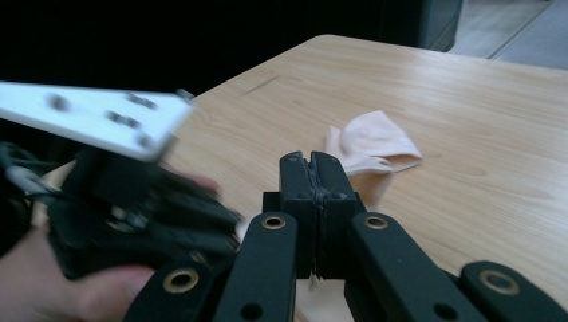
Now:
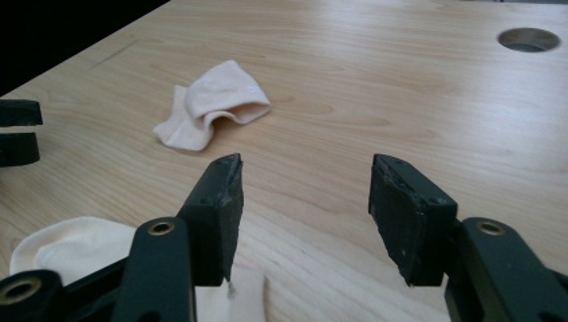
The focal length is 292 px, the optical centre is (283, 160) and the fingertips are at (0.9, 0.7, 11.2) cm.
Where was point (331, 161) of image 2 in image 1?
[491, 224]
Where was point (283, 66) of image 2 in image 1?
[425, 122]
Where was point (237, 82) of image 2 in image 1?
[389, 133]
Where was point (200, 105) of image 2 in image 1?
[358, 148]
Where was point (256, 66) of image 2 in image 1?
[397, 118]
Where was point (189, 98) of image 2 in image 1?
[346, 140]
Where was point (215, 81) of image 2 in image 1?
[368, 128]
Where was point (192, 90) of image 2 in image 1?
[348, 133]
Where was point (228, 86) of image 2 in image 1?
[382, 135]
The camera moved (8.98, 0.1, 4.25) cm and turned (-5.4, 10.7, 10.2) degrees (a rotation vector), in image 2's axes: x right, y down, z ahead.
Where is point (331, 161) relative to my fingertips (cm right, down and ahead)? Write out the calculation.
Same point in image 1: (491, 224)
Lens distortion: small
Corrected for the turn = (491, 224) rotated by (5.4, -10.7, -10.2) degrees = (421, 162)
Parallax in x = 421 - 331 = 90 px
Pixels from centre = 421 - 283 = 138 px
Depth = (focal length · move right - pixels from centre · move ahead) / parallax = (292 · 8.98 - 138 · 4.25) / 90 = (2622.16 - 586.5) / 90 = 2035.66 / 90 = 22.6 cm
Right of the camera = (x - centre x) · depth / focal length = (331 - 283) · 22.6 / 292 = 3.7 cm
Down from the camera = (y - centre y) · depth / focal length = (161 - 160) · 22.6 / 292 = 0.1 cm
Offset = (right, down, depth) - fingertips = (3.7, 0.1, 22.6) - (0.9, 0.7, 11.2) = (2.8, -0.6, 11.4) cm
Between the fingers? no
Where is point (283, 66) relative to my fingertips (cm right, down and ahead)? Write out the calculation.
Same point in image 1: (425, 122)
Lens distortion: small
Corrected for the turn = (425, 122) rotated by (5.4, -10.7, -10.2) degrees = (354, 78)
Parallax in x = 354 - 283 = 71 px
Pixels from centre = 354 - 283 = 71 px
Depth = (focal length · move right - pixels from centre · move ahead) / parallax = (292 · 8.98 - 71 · 4.25) / 71 = (2622.16 - 301.75) / 71 = 2320.41 / 71 = 32.7 cm
Right of the camera = (x - centre x) · depth / focal length = (283 - 283) · 32.7 / 292 = 0.0 cm
Down from the camera = (y - centre y) · depth / focal length = (66 - 160) · 32.7 / 292 = -10.5 cm
Offset = (right, down, depth) - fingertips = (0.0, -10.5, 32.7) - (0.9, 0.7, 11.2) = (-0.9, -11.2, 21.5) cm
Between the fingers? no
